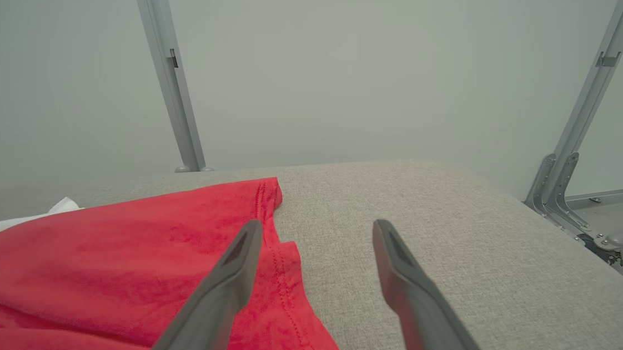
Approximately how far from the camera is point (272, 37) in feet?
1.903

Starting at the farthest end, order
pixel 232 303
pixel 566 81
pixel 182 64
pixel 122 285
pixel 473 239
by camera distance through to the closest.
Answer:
pixel 566 81, pixel 182 64, pixel 473 239, pixel 122 285, pixel 232 303

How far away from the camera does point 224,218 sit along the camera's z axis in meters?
0.220

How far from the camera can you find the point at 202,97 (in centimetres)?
61.7

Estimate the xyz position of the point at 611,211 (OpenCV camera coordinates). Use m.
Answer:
(1.034, 0.121, 0.890)

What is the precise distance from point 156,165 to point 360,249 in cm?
63.0

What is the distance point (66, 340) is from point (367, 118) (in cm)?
63.9

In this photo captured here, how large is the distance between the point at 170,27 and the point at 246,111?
21.0cm

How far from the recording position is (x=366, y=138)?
2.263 feet

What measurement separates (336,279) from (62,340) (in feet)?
0.519

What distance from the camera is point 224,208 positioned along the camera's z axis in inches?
9.02

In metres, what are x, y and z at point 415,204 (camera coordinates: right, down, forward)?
(0.111, 0.032, 0.292)

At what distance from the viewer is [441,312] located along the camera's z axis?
0.210 feet

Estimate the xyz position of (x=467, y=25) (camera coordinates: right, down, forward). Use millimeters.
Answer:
(327, -314, 597)

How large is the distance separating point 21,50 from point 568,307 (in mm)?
914

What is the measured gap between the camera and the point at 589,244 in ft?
2.241

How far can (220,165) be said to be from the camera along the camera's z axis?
0.689 metres

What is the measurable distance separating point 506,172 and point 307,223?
0.755 meters

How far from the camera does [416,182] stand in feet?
1.135

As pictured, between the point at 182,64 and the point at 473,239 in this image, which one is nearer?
the point at 473,239

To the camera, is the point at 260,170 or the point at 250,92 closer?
the point at 260,170

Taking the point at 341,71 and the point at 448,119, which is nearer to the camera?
the point at 341,71

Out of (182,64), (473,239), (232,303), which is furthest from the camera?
(182,64)
